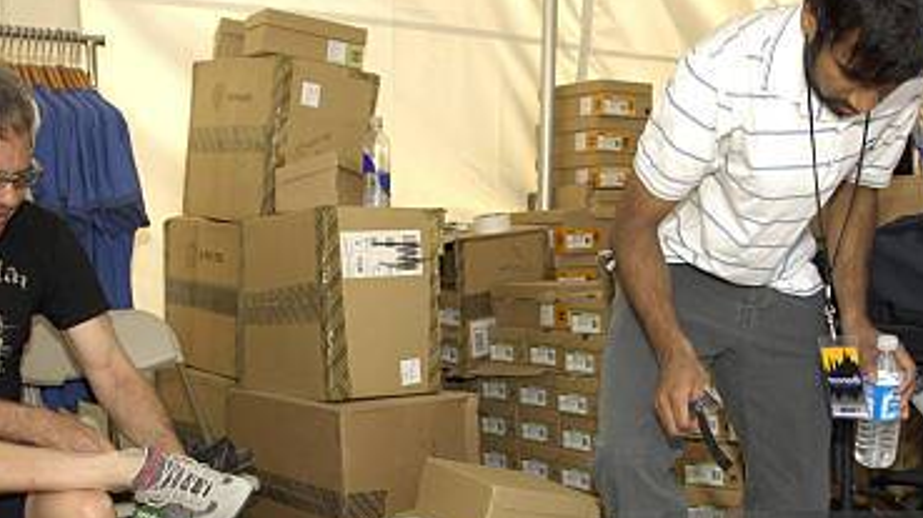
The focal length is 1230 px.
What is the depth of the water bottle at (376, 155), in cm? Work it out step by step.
Edges: (375, 115), (378, 206)
True span ≈ 28.6 cm
Apparent span = √((378 − 375)² + (206 − 115)²) = 91 px
Depth = focal length × true span ÷ apparent span = 1230 × 28.6 ÷ 91 = 386.6 cm
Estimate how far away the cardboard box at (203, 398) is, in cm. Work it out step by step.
Edges: (155, 385), (234, 385)
True span ≈ 24.1 cm
Apparent span = 234 − 155 = 79 px
Depth = focal length × true span ÷ apparent span = 1230 × 24.1 ÷ 79 = 375.2 cm
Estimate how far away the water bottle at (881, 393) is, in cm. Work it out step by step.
Edges: (891, 334), (872, 469)
True span ≈ 25.1 cm
Apparent span = √((891 − 872)² + (469 − 334)²) = 136 px
Depth = focal length × true span ÷ apparent span = 1230 × 25.1 ÷ 136 = 227.0 cm
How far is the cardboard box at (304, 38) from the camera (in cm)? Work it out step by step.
Edges: (242, 29), (365, 46)
True span ≈ 38.8 cm
Apparent span = √((365 − 242)² + (46 − 29)²) = 124 px
Depth = focal length × true span ÷ apparent span = 1230 × 38.8 ÷ 124 = 384.9 cm
